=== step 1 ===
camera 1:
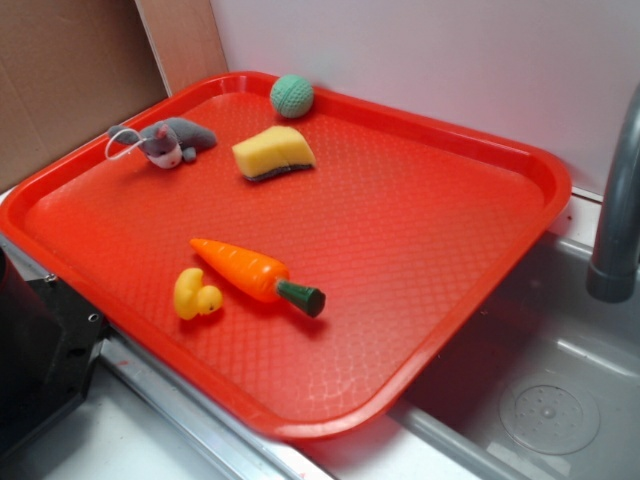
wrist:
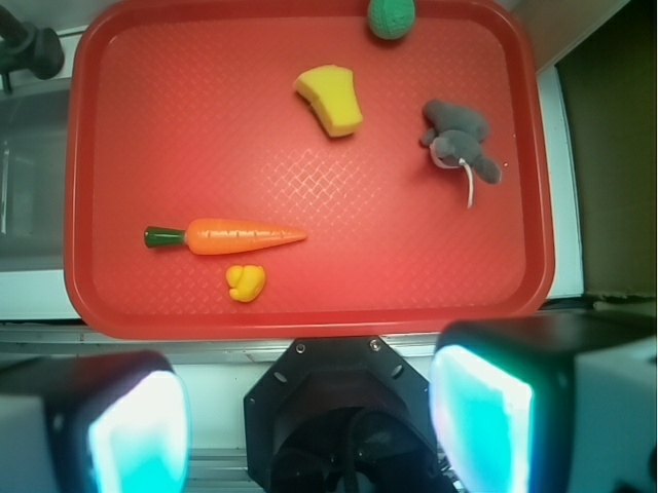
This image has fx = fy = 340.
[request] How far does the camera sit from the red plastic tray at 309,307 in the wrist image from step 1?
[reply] Estimated at 291 millimeters.
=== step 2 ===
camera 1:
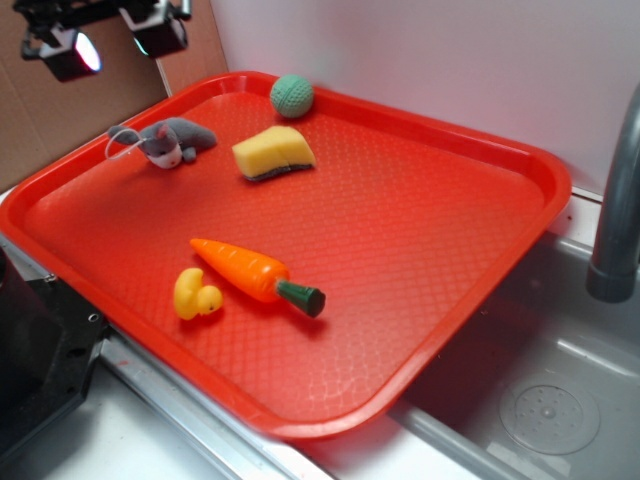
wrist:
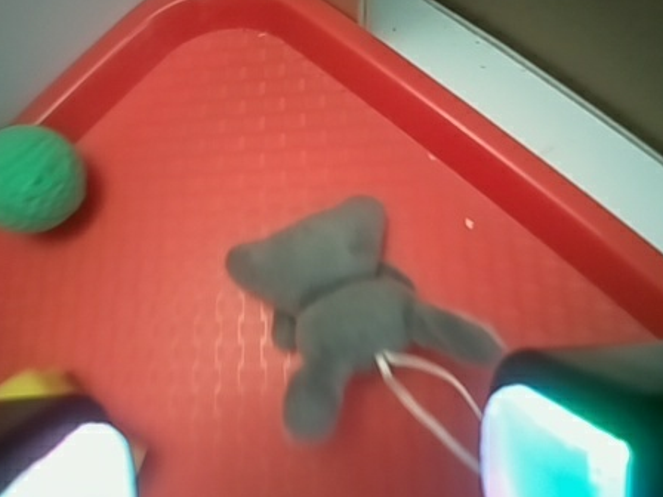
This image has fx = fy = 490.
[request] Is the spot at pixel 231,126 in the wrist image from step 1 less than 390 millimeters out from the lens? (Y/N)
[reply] Y
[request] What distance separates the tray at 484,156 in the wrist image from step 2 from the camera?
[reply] Roughly 178 millimeters.
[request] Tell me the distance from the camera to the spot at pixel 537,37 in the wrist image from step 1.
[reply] I'd say 282 millimeters.
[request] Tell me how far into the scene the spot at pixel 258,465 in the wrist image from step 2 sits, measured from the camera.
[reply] Roughly 168 millimeters from the viewpoint.
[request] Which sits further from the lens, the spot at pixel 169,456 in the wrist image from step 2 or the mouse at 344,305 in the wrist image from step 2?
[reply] The spot at pixel 169,456 in the wrist image from step 2 is deeper.
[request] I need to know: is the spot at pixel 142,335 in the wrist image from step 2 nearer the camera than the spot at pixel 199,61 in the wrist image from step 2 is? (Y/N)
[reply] Y
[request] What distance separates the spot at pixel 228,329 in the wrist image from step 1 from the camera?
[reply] It's 278 millimeters away.
